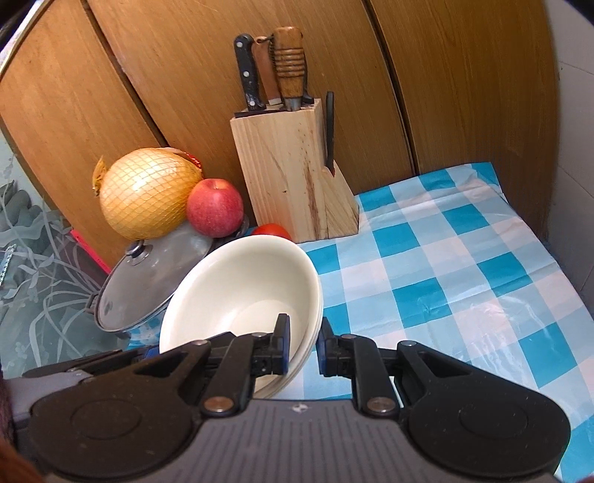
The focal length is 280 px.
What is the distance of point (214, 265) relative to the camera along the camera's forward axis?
0.181 m

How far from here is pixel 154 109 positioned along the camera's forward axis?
13.87 inches

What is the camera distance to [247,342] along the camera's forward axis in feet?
0.304

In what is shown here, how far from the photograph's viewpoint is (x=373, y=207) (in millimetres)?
436

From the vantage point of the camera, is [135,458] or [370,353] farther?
[370,353]

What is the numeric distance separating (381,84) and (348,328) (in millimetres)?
351

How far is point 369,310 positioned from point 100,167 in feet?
1.383

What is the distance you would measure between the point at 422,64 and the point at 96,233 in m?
0.756

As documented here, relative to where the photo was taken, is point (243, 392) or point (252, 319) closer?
point (243, 392)

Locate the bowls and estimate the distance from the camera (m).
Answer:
[237, 290], 0.186 m

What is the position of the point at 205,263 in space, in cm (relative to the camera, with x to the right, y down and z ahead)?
(-6.4, 0.3, 18.1)

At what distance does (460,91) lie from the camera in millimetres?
331

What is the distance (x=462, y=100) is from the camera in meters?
0.342

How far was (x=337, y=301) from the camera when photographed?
0.330 m

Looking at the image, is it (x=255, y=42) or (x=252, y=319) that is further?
(x=255, y=42)

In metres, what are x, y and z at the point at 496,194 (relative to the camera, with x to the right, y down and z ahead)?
(0.314, -0.102, 0.352)

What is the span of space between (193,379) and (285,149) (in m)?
0.314

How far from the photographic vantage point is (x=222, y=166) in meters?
0.435
